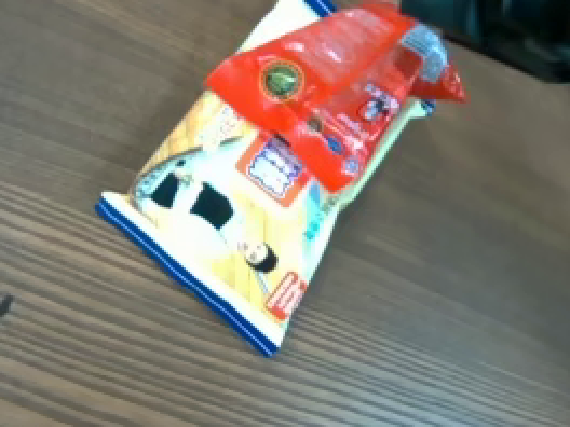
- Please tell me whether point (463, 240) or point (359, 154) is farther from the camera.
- point (463, 240)
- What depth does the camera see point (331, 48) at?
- 45.4cm
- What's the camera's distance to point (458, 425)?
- 50.0cm
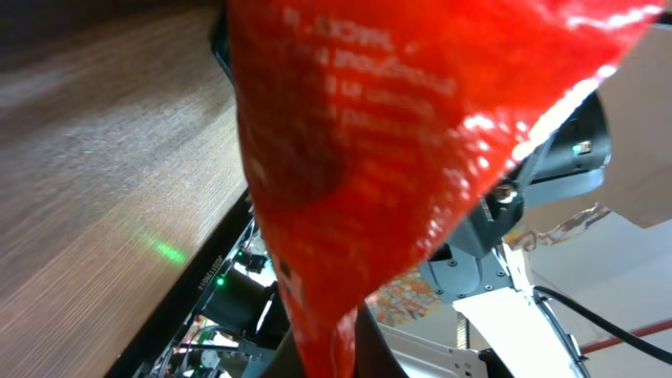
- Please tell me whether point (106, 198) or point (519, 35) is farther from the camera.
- point (106, 198)
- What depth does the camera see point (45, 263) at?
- 8.4cm
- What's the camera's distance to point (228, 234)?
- 40.7cm
